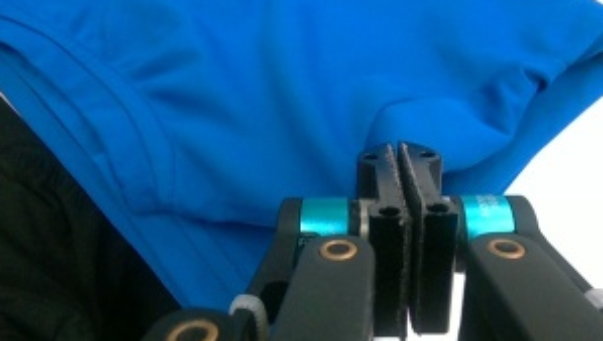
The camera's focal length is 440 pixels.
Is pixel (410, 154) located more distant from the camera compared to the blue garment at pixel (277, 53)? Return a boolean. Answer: False
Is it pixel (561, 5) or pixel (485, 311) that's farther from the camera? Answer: pixel (561, 5)
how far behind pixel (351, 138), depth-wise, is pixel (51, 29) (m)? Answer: 0.038
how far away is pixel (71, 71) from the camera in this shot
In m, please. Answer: 0.199
